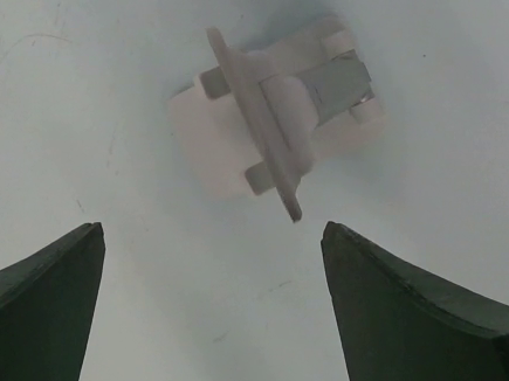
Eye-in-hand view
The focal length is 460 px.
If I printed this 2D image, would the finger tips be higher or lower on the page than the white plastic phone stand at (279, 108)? The finger tips are lower in the 2D image.
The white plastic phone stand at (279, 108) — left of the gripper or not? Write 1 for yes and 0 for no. 0
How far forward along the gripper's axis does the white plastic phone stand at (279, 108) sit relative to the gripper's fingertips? 31 mm more.
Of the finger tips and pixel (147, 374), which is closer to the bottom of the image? Pixel (147, 374) is closer to the bottom edge than the finger tips.
